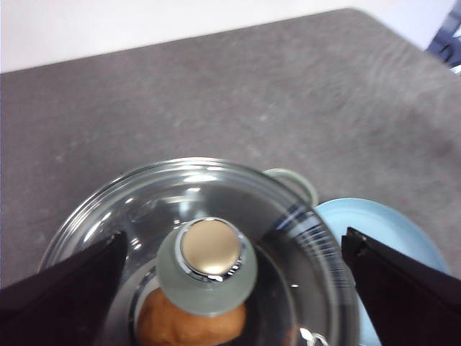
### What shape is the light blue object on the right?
It looks round, like a plate or shallow dish.

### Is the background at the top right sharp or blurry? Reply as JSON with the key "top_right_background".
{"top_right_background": "blurry"}

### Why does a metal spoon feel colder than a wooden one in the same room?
Metal conducts heat away from your hand faster than wood does.

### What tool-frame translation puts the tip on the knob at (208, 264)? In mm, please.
Left 18 mm, down 57 mm and forward 62 mm.

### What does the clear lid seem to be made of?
Glass with a metal rim

